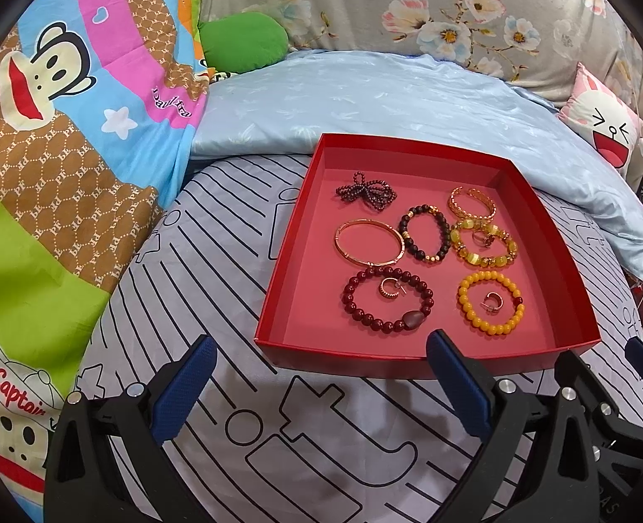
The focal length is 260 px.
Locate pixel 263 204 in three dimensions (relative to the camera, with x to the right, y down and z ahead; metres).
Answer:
(-0.062, -0.061, 0.265)

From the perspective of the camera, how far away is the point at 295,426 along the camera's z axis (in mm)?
135

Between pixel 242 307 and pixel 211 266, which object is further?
pixel 211 266

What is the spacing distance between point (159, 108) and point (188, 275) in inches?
14.14

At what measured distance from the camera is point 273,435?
0.429ft

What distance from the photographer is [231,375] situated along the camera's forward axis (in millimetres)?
156

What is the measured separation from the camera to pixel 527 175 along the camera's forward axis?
0.854 ft

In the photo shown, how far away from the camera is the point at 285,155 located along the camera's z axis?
1.059 ft

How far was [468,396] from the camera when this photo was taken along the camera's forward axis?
0.066 meters

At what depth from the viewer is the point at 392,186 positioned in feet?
0.892

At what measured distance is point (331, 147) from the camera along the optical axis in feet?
0.899

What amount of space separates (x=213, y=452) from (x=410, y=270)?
0.660 feet

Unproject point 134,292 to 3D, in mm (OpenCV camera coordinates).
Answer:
(-179, 30, 198)

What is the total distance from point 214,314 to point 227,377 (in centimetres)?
5.3

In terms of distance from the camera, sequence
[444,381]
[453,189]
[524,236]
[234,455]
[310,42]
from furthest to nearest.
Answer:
[310,42], [453,189], [524,236], [234,455], [444,381]

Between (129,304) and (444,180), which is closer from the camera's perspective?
(129,304)

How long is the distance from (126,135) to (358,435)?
44.1 cm
